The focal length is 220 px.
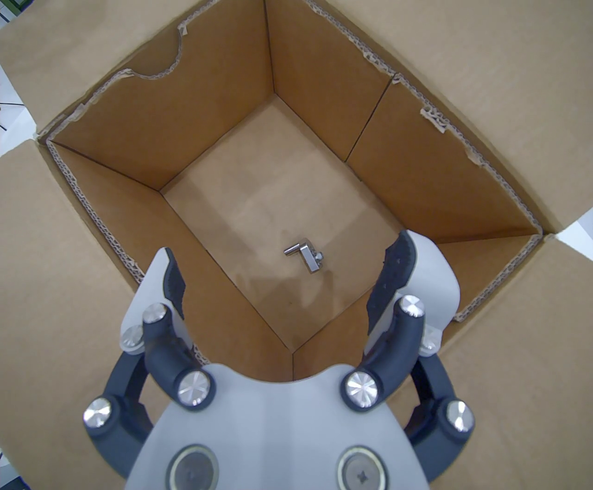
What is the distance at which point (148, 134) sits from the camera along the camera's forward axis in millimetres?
221

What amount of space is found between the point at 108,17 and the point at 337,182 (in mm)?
270

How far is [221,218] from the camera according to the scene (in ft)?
0.973

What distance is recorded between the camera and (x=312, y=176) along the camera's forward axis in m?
0.295

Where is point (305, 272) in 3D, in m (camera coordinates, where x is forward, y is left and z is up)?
(0.287, -0.024, -0.044)

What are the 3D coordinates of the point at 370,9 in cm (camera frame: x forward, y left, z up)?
(13.7, -6.0, 16.0)

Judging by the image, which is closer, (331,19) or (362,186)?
(331,19)

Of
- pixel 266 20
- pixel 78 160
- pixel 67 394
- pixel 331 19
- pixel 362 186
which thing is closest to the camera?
pixel 67 394

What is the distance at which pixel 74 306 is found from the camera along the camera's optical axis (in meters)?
0.131

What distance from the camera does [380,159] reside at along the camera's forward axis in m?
0.228

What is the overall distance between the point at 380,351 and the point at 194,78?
0.867 feet

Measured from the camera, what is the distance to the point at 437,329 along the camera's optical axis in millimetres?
77

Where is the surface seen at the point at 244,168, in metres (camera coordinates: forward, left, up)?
(0.299, 0.057, 0.096)

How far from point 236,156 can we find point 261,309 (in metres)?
0.208

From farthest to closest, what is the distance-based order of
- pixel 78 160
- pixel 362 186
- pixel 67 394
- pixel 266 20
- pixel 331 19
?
pixel 362 186, pixel 266 20, pixel 78 160, pixel 331 19, pixel 67 394

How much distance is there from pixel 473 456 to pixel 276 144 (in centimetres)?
33.8

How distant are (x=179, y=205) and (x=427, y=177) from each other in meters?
0.294

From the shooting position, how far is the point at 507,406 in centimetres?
10.7

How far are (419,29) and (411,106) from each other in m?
0.047

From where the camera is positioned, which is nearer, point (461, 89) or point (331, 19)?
point (461, 89)

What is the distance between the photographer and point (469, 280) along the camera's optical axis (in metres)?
0.150

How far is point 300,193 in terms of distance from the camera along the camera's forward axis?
294 millimetres

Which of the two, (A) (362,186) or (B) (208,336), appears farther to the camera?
(A) (362,186)
